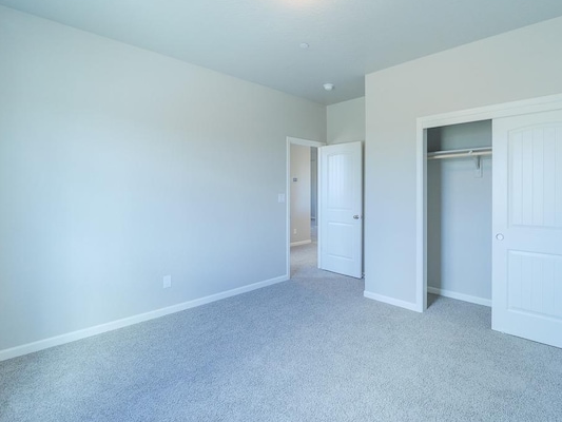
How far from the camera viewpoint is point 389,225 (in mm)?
3534

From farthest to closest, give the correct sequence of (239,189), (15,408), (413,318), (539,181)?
1. (239,189)
2. (413,318)
3. (539,181)
4. (15,408)

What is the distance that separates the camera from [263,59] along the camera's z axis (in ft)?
10.8

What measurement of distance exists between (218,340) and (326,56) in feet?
9.88

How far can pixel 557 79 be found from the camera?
2.32m

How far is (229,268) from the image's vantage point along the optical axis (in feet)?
13.1

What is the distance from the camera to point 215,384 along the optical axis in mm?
2245

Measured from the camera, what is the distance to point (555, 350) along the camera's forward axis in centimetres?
246

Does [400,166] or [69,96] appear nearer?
[69,96]

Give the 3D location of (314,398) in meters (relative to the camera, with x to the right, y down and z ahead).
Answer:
(0.23, 1.22, 2.05)

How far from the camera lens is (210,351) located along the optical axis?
2.68 meters

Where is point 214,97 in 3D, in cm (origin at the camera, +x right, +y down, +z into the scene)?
(-80, -140, 375)

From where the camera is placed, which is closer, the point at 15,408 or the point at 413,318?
the point at 15,408

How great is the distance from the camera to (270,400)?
80.9 inches

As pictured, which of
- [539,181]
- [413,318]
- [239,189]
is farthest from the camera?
[239,189]

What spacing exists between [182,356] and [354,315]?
173 centimetres

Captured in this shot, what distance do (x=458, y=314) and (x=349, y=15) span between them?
10.3 ft

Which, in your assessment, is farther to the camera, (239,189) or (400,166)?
(239,189)

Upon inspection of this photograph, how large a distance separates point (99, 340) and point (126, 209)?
47.4 inches

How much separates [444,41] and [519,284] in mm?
2374

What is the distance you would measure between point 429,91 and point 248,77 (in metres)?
2.20

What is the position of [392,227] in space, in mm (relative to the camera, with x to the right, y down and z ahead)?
(1316, 186, 3505)

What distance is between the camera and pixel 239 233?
4092 mm
